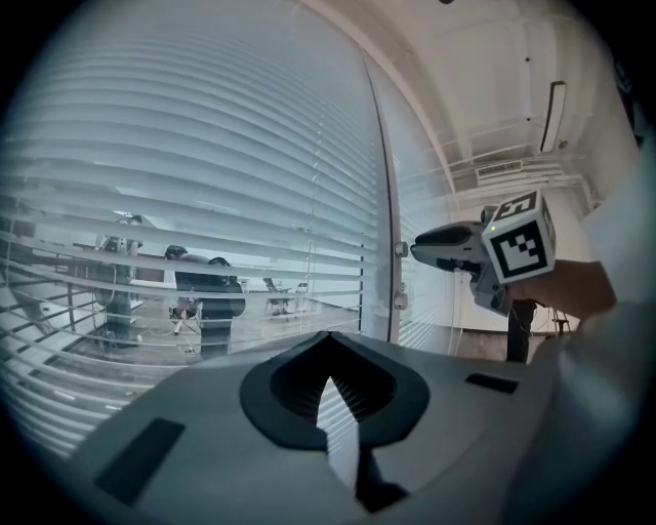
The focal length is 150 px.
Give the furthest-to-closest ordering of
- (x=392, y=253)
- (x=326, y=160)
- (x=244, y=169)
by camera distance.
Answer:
(x=392, y=253)
(x=326, y=160)
(x=244, y=169)

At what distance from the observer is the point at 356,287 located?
0.759 feet

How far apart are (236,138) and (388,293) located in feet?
1.085

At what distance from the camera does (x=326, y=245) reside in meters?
0.201

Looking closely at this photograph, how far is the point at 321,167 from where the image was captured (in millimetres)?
202

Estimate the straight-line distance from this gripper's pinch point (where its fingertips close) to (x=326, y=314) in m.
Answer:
0.085

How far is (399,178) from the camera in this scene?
36.5cm

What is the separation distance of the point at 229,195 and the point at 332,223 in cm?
13.1

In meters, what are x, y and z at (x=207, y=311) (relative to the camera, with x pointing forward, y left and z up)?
(0.108, 0.103, -0.044)

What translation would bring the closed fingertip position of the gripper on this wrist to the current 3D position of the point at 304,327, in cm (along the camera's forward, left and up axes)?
(6.1, 3.6, -2.6)

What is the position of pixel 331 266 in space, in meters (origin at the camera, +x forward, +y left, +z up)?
(0.204, -0.003, -0.008)

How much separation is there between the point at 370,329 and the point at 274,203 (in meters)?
0.240

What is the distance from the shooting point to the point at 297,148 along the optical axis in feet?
0.580

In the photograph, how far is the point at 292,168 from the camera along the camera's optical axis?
17.2 centimetres

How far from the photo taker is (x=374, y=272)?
0.262 metres

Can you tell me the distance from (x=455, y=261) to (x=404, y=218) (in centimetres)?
22.5

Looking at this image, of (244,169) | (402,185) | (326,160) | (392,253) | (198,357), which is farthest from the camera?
(402,185)

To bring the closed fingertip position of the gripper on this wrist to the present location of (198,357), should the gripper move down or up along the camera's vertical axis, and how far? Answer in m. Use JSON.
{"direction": "down", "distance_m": 0.031}

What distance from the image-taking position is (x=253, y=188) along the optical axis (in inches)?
5.54

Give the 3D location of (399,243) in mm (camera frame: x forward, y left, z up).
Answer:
(289, -138, 33)

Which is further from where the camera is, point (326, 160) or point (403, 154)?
point (403, 154)

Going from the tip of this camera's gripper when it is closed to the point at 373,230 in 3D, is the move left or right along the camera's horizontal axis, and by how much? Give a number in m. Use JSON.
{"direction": "right", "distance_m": 0.072}

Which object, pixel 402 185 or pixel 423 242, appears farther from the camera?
pixel 402 185

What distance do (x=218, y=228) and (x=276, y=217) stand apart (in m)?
0.059

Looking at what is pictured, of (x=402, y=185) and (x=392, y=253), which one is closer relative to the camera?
(x=392, y=253)

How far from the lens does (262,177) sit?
0.147 meters

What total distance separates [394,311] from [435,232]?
0.165 m
